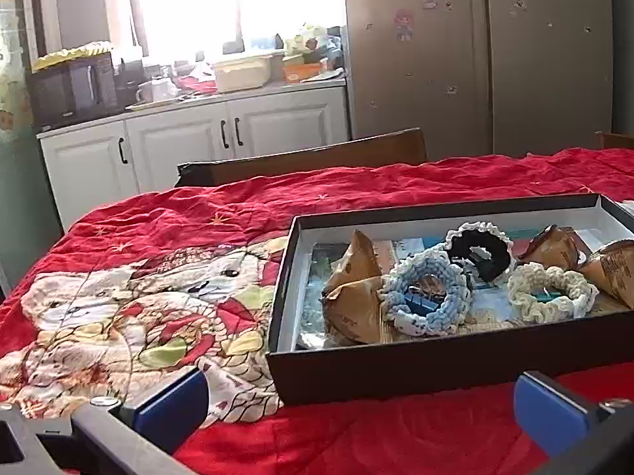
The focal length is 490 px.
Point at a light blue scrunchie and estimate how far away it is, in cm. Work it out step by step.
Location: (431, 262)
Edge pixels: (394, 267), (460, 323)
Size in the image = √((460 - 394)² + (323 - 267)²) = 87 px
Physical size ≈ 6.1 cm
Distance from the camera = focal length · physical size / size in the image = 490 · 6.1 / 87 = 34.4 cm
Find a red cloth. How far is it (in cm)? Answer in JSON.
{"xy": [457, 445], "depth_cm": 24.8}
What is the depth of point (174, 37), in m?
2.028
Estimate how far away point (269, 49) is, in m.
1.918
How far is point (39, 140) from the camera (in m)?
1.759
